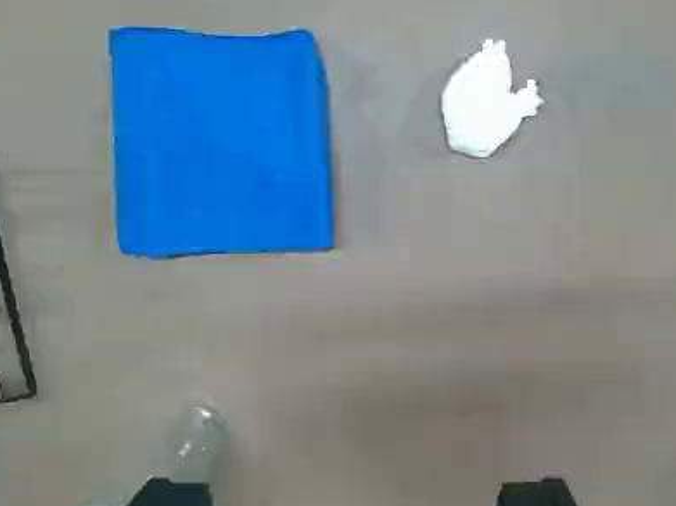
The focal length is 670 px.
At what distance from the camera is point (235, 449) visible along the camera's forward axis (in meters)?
0.640

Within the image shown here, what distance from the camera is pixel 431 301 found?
60.5 centimetres

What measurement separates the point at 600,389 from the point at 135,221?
444 millimetres

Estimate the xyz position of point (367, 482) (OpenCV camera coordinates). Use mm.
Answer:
(28, 220, 630)

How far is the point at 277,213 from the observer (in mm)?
580

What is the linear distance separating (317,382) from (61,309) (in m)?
0.246

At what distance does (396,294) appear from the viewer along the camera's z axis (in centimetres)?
60.8

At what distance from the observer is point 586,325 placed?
1.944 ft

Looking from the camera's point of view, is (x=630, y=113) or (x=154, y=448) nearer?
(x=630, y=113)

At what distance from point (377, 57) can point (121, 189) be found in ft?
0.814

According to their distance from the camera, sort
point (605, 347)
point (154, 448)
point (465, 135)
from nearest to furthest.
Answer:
point (465, 135) < point (605, 347) < point (154, 448)

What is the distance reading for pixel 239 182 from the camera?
581 mm

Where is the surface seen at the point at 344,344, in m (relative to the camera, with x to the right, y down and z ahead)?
(0.007, 0.085, 0.618)

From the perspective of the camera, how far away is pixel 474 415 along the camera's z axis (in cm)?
61.2

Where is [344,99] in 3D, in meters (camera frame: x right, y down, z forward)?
(0.007, -0.134, 0.594)

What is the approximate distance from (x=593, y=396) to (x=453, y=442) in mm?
138

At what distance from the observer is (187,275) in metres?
0.626

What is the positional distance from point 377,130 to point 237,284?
0.617ft

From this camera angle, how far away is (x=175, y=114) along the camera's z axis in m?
0.582

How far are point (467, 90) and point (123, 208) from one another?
310 mm

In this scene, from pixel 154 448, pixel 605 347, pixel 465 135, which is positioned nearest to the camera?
pixel 465 135

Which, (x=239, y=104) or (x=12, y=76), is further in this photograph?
(x=12, y=76)

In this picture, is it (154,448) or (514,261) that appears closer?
(514,261)
